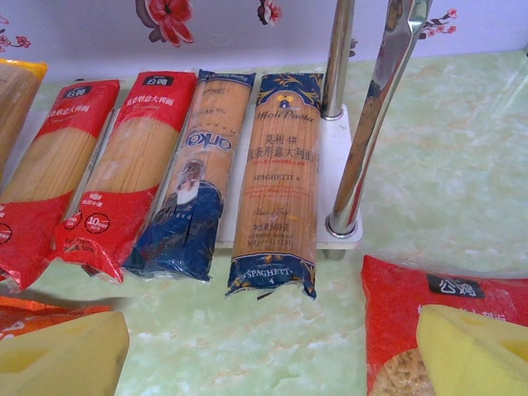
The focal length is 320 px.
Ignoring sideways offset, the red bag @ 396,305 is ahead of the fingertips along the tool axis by 0.157 m.
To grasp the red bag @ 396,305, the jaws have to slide right.
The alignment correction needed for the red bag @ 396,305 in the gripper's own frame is 0.118 m to the right and 0.141 m down.
